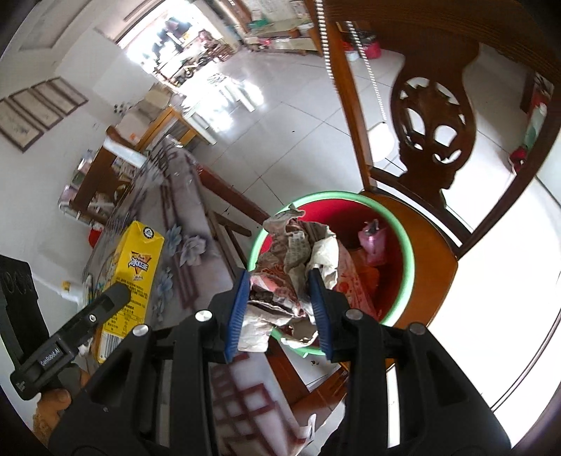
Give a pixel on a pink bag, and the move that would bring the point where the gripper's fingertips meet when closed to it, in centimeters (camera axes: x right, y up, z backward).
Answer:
(373, 238), offset (13.1, 1.1, -15.2)

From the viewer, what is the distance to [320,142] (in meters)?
1.302

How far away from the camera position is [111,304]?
0.114 metres

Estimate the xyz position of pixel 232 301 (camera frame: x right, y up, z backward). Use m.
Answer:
(-0.020, -0.035, -0.088)

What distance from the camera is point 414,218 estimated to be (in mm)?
484

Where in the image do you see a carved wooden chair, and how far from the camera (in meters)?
[431, 115], 0.242 meters

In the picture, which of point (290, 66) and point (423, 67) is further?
point (290, 66)

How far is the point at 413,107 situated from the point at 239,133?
1773mm

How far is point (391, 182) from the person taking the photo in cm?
47.1

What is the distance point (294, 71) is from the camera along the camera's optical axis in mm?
1898

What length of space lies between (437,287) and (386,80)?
1.547 m

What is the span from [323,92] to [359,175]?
91.9 centimetres

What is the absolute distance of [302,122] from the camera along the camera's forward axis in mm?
1473

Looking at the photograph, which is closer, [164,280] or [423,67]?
[423,67]

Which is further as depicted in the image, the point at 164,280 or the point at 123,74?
the point at 123,74

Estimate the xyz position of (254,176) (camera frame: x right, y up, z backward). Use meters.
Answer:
(-0.168, 0.298, -1.464)

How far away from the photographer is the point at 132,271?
14.7 cm

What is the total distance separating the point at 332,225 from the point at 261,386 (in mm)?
294

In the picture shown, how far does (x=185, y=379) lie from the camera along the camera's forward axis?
0.044 metres
